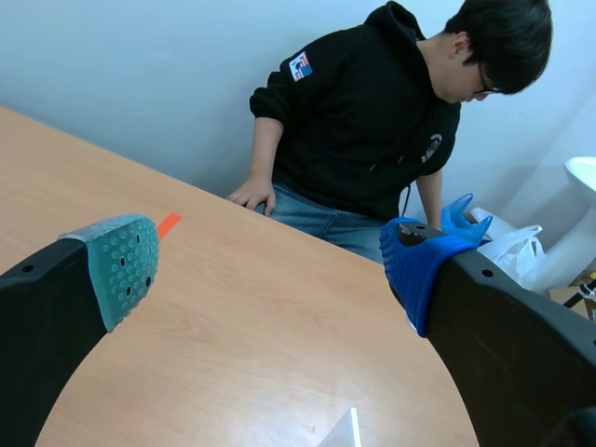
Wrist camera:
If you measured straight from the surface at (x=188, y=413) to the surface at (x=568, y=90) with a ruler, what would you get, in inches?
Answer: 82 inches.
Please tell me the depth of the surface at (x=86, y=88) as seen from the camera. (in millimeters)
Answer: 964 millimeters.
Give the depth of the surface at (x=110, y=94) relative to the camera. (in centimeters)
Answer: 99 centimeters.
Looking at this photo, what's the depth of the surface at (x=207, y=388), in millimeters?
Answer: 423 millimeters.
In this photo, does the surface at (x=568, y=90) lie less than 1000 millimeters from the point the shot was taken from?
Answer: No.
